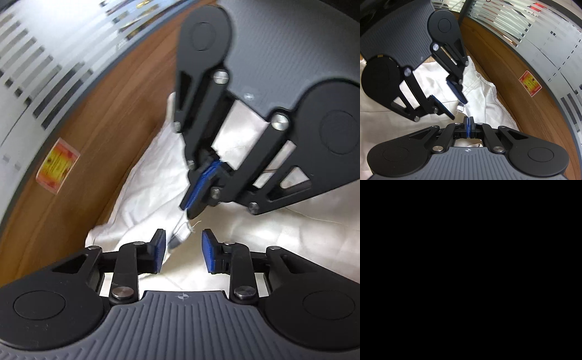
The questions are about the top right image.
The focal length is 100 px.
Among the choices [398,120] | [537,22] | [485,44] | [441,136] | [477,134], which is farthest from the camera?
[485,44]

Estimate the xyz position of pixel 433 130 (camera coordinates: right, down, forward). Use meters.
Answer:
(-0.033, 0.031, 0.083)

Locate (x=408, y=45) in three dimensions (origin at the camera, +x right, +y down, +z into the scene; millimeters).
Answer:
(-51, -41, 66)

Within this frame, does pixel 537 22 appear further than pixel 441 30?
Yes

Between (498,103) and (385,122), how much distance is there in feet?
0.940

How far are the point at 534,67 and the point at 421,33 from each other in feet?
0.895

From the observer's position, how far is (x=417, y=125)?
6.55 inches

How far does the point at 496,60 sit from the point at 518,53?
9.0 centimetres

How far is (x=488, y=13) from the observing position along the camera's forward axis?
0.319 meters

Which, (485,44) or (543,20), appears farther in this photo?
(485,44)

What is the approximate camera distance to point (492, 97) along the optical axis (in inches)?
11.75

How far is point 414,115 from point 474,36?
43.7cm

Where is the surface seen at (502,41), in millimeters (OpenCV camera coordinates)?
(102, -184, 307)

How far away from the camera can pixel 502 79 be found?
33.5 cm

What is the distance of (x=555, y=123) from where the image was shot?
197mm

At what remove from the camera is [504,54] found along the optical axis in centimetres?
31.3

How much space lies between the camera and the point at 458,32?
0.313ft

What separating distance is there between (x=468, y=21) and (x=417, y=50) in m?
0.467

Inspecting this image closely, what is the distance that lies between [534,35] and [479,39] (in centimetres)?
23.8

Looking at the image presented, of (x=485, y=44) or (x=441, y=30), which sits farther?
(x=485, y=44)

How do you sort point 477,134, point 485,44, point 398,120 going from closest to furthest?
point 477,134 < point 398,120 < point 485,44

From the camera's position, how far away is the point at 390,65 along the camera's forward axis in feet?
0.201

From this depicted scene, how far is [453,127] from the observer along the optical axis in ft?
0.299
